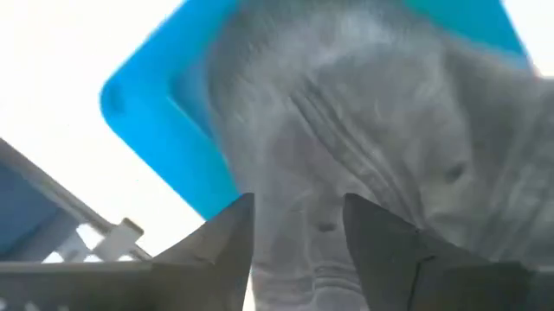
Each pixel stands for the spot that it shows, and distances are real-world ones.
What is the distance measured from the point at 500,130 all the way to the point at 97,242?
328 mm

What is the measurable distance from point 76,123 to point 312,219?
20.4cm

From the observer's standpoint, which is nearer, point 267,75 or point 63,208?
point 267,75

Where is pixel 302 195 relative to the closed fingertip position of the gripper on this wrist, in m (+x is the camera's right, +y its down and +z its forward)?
(0.003, 0.002, 0.036)

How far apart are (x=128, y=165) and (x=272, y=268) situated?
0.161m

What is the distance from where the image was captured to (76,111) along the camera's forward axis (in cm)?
21.9

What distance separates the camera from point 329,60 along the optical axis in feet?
0.455

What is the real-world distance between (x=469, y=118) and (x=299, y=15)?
98 millimetres

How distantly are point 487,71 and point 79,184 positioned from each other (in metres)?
0.306

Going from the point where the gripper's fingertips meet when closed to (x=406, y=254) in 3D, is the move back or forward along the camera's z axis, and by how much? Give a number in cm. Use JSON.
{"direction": "back", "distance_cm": 4.4}

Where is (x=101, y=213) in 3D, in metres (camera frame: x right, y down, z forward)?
(-0.162, 0.053, 0.260)

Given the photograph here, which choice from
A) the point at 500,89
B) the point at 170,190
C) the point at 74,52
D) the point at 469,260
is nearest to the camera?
the point at 469,260

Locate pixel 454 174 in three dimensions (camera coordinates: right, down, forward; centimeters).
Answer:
(8.9, 0.8, 13.8)

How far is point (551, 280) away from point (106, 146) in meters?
0.264

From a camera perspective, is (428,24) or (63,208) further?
(63,208)

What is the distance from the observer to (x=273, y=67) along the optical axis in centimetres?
14.4

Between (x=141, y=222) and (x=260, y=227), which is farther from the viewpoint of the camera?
(x=141, y=222)

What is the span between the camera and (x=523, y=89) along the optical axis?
0.426 feet

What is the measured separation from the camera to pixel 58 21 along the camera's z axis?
192 millimetres

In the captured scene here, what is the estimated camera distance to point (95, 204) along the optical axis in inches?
10.05

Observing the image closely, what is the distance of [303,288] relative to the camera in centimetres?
14.8

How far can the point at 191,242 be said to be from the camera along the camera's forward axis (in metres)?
0.065

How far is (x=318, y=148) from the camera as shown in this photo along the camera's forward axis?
5.63 inches

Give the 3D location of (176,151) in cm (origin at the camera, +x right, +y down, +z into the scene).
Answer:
(-6.3, -0.3, 17.8)

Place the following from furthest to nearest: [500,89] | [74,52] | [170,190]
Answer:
[170,190] > [74,52] > [500,89]

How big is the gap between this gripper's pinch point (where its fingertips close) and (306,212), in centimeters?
3.8

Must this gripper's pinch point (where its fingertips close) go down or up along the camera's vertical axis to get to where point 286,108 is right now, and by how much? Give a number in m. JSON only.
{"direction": "up", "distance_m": 0.044}
